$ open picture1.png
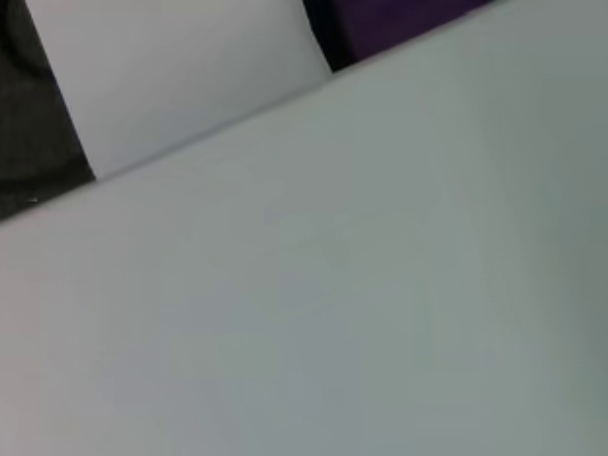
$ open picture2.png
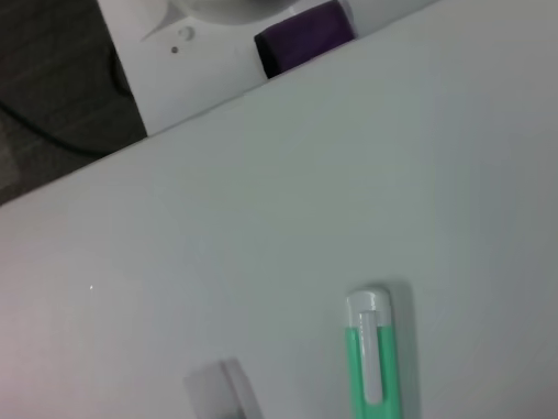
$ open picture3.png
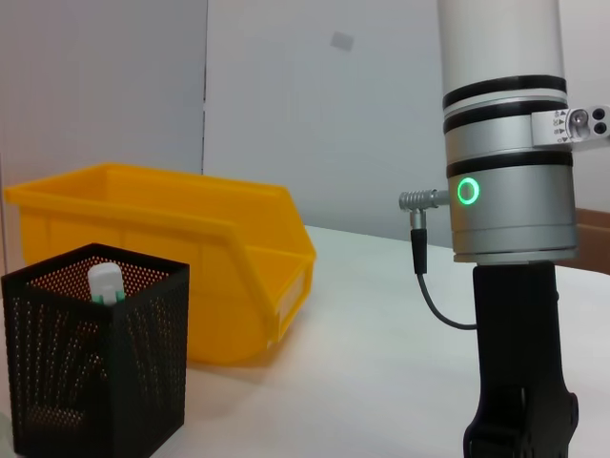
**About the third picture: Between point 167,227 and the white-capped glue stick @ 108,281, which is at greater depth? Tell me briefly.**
Point 167,227 is further.

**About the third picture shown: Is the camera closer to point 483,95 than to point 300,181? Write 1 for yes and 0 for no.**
1

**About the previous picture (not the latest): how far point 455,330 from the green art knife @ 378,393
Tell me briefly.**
Estimated: 0.036 m.

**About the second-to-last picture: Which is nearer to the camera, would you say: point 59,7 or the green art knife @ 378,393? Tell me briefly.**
The nearer one is the green art knife @ 378,393.

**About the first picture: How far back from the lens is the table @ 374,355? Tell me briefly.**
Around 0.202 m.

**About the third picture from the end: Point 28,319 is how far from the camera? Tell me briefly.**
I'd estimate 0.216 m.

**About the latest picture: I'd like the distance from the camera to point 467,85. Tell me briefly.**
The depth is 0.267 m.

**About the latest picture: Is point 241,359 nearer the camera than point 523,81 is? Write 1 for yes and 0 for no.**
0

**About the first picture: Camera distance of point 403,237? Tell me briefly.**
Somewhere near 0.202 m.

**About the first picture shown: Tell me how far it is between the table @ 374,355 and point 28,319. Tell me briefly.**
Looks like 0.063 m.

